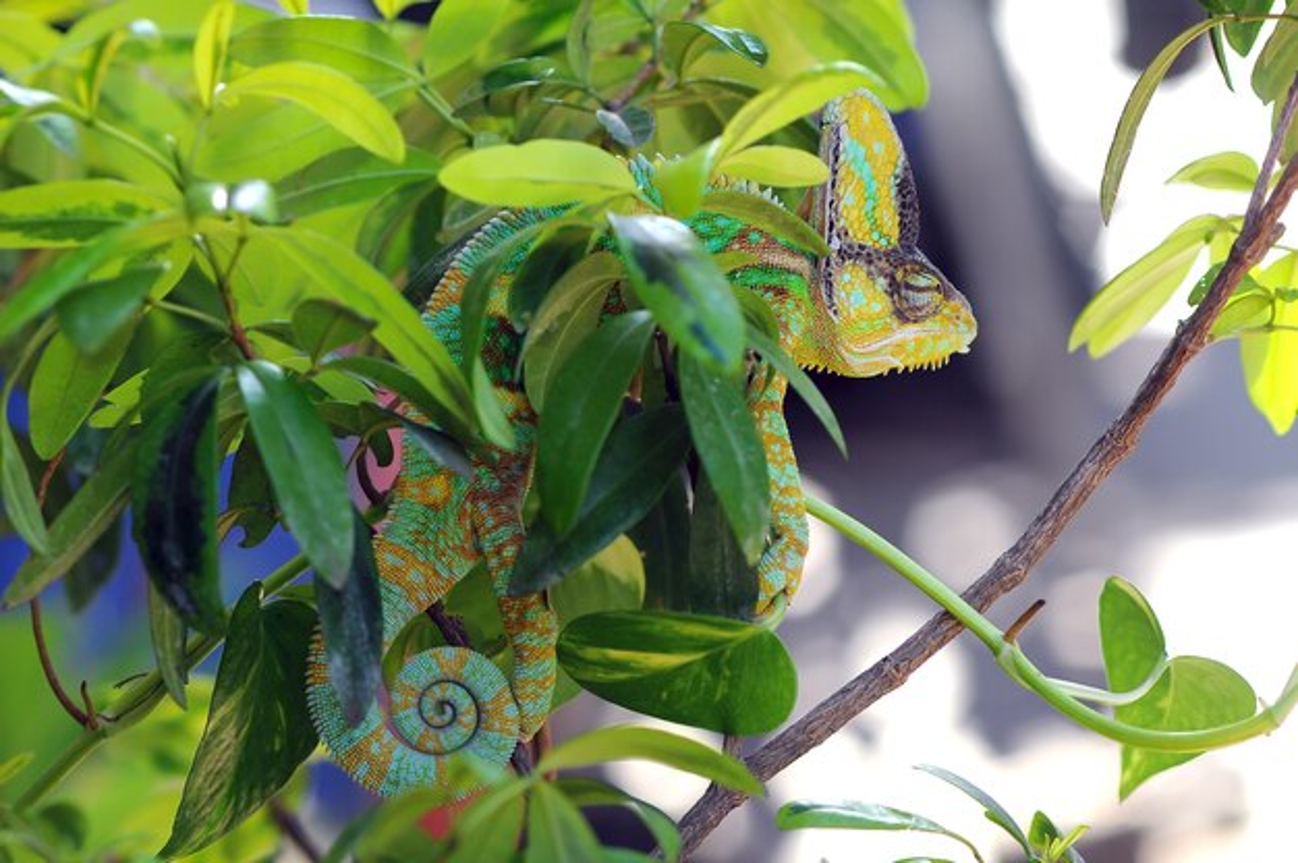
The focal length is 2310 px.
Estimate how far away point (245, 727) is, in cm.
68.8
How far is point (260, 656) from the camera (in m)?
0.695
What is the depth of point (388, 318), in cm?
59.8
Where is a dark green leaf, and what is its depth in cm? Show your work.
Pixel: (181, 507)
Edges: (179, 395), (191, 627)
Apparent size = √((191 − 179)² + (627 − 395)²) = 232 px
Physical size ≈ 6.0 cm
Depth = focal length × physical size ÷ apparent size = 2310 × 6.0 ÷ 232 = 59.7 cm
